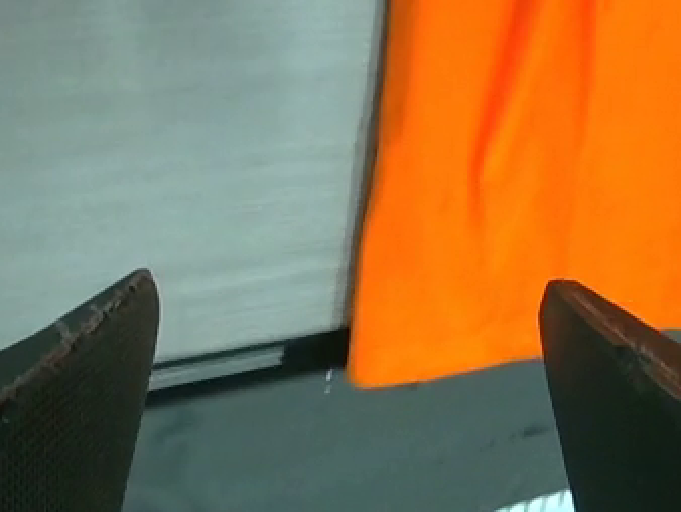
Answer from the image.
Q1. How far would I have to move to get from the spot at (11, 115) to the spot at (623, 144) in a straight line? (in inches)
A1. 9.0 inches.

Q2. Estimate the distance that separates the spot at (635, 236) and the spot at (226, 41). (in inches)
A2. 7.9 inches.

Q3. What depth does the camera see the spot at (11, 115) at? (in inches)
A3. 9.3 inches.

